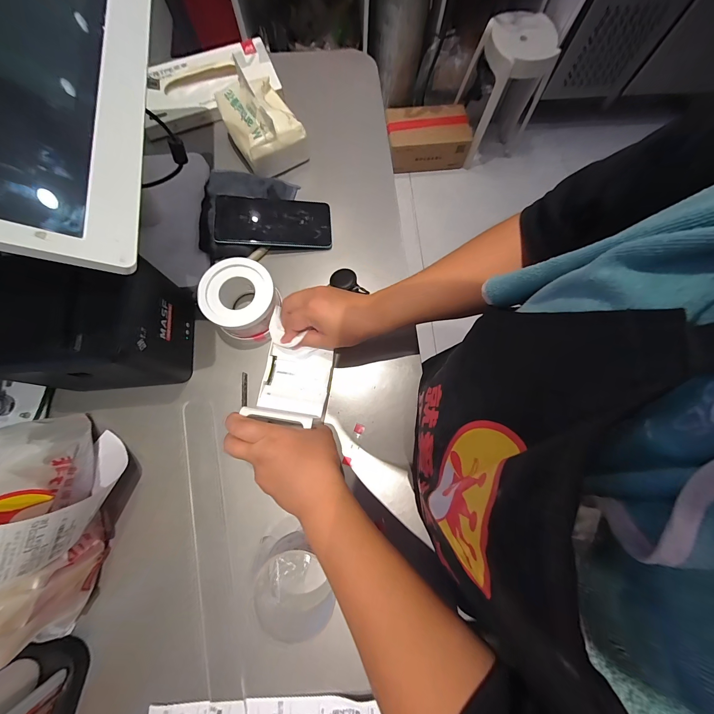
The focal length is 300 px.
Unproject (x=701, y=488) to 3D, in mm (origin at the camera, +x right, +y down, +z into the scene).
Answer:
(110, 42, 97)

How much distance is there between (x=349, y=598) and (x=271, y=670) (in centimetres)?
22.6

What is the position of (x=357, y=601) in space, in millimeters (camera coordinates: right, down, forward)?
(0, 167, 208)

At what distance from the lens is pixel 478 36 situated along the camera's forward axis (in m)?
1.221

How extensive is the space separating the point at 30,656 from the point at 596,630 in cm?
51.2

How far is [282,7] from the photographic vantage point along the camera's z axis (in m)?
1.106

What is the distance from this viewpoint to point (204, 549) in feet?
1.153

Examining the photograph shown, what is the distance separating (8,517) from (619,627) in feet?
1.369

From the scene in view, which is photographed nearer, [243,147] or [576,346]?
[576,346]

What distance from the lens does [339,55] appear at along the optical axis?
1.796 ft

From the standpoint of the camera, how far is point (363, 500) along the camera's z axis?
371 millimetres

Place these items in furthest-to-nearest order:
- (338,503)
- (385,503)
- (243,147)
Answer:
(243,147)
(385,503)
(338,503)

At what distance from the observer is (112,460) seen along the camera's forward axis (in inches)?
14.62

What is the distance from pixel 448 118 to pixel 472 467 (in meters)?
1.680

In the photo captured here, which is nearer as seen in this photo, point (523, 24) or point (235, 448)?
point (235, 448)

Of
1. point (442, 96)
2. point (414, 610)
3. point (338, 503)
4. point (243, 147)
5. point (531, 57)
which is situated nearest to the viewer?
point (414, 610)

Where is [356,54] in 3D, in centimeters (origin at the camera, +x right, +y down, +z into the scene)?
(-0.1, -54.3, 54.7)

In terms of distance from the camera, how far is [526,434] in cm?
17.9

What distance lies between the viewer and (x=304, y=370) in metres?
0.393

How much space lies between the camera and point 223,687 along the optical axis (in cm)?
32.7

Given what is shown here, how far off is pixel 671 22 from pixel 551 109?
409 millimetres

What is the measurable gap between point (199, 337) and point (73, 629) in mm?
356

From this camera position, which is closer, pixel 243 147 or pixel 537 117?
pixel 243 147
